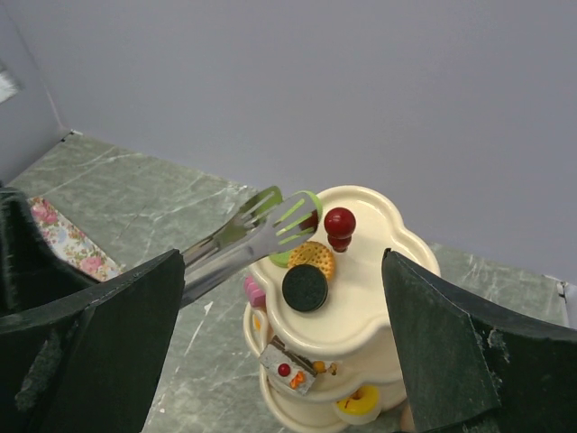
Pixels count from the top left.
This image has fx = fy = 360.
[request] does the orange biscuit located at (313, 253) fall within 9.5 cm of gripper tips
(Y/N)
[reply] N
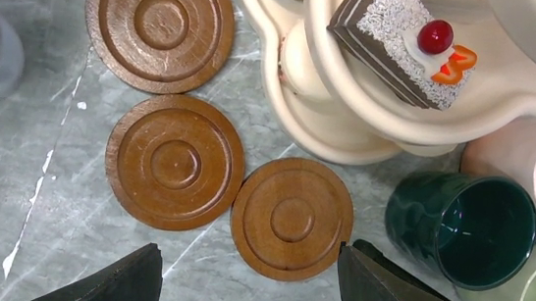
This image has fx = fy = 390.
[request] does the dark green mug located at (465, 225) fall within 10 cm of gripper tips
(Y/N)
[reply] N
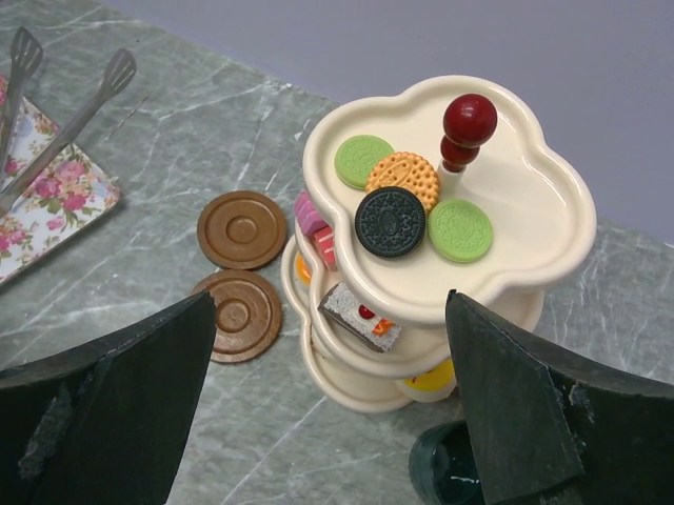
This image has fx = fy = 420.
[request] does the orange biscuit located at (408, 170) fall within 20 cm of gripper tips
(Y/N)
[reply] Y
